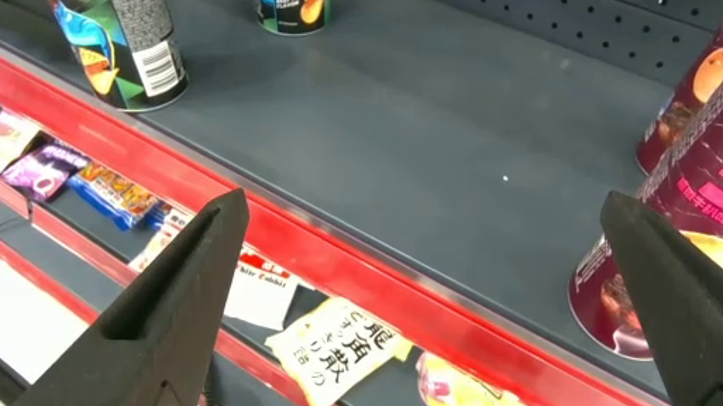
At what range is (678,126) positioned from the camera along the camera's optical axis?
0.294 meters

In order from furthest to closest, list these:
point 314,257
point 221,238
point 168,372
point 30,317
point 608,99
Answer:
1. point 30,317
2. point 608,99
3. point 314,257
4. point 221,238
5. point 168,372

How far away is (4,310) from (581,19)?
4.541 feet

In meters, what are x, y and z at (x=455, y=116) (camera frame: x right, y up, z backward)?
(0.073, 0.066, -0.355)

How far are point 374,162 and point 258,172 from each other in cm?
7.6

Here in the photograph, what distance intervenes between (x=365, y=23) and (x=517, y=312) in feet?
0.987

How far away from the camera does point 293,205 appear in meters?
0.288

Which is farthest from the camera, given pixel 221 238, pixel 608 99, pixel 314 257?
pixel 608 99

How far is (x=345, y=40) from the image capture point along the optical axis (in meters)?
0.413

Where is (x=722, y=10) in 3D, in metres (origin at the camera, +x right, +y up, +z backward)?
(0.280, 0.150, -0.352)

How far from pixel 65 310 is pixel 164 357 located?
4.311 ft

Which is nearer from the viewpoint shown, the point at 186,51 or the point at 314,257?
the point at 314,257

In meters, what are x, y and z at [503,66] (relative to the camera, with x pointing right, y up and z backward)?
(0.124, 0.118, -0.402)

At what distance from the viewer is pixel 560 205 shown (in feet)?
0.988

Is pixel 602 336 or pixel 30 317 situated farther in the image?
pixel 30 317

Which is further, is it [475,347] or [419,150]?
[419,150]

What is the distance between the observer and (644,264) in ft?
0.334

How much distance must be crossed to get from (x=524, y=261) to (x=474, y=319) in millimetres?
51

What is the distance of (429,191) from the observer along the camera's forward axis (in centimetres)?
30.3

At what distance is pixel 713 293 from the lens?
0.084 metres

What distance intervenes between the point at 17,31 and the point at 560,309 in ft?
1.496

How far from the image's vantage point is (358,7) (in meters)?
0.450

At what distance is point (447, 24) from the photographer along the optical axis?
44.2cm
